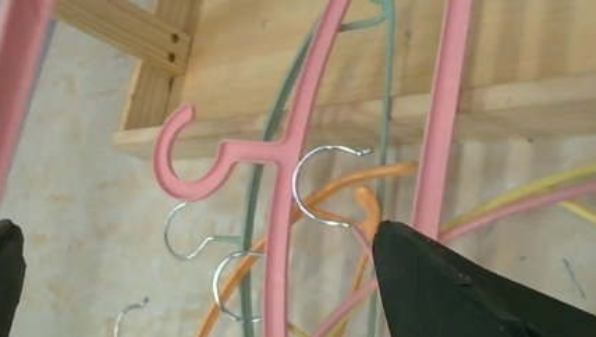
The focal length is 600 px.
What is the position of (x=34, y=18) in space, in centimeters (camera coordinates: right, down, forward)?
(-8.7, -5.0, 18.8)

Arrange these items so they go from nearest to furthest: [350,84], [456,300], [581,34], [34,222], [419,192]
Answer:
[456,300], [419,192], [581,34], [350,84], [34,222]

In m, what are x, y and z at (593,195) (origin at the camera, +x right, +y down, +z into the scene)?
(0.171, 0.015, 0.375)

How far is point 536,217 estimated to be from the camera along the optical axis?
391 mm

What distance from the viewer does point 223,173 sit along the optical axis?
43.5 cm

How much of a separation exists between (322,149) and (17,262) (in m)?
0.375

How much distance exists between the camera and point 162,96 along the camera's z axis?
2.082 ft

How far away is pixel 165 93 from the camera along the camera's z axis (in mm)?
637

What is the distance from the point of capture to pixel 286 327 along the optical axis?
1.232 ft

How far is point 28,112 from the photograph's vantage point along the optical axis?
874 millimetres

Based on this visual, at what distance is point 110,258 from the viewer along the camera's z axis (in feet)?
2.041

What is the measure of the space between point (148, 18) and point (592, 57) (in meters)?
0.406

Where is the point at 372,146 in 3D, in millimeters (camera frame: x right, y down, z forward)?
(55, -17, 471)

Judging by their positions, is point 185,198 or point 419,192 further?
point 185,198

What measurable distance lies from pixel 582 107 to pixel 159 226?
1.281ft

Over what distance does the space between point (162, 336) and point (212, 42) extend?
0.992 feet

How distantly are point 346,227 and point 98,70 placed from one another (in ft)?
1.503

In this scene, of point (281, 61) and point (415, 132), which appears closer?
point (415, 132)

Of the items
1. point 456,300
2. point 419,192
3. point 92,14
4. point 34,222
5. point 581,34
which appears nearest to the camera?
point 456,300

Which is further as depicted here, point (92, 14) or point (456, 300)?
point (92, 14)

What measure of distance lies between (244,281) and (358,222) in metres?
0.105

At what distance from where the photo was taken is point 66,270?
2.172ft

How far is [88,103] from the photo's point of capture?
2.481 ft
